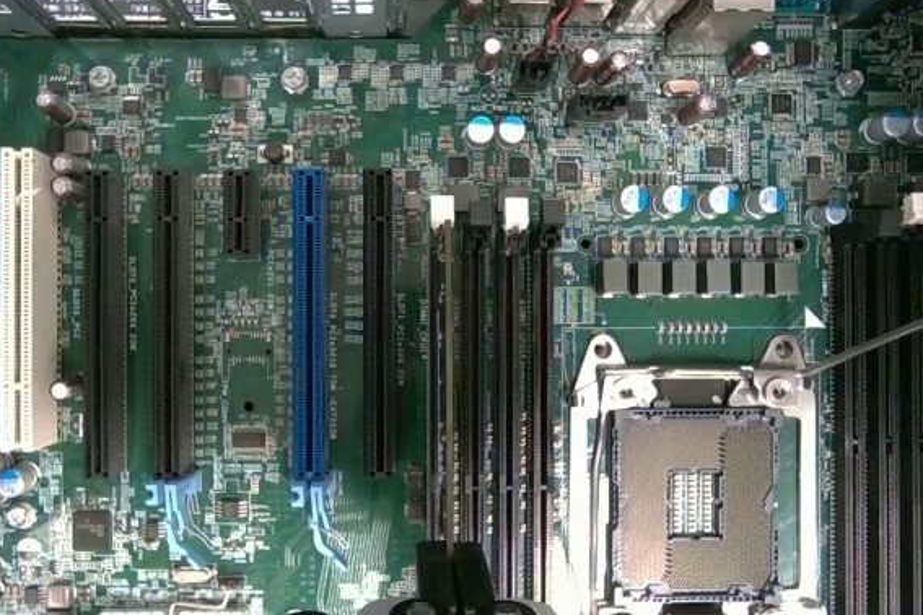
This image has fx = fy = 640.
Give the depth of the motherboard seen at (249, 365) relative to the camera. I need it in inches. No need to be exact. That's 8 in.
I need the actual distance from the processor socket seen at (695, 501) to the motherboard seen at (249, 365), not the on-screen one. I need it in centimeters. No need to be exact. Looks like 14 cm.
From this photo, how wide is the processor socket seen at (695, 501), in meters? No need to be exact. Somewhere near 0.05 m.
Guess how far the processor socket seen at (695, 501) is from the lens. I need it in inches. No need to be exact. Its depth is about 8 in.
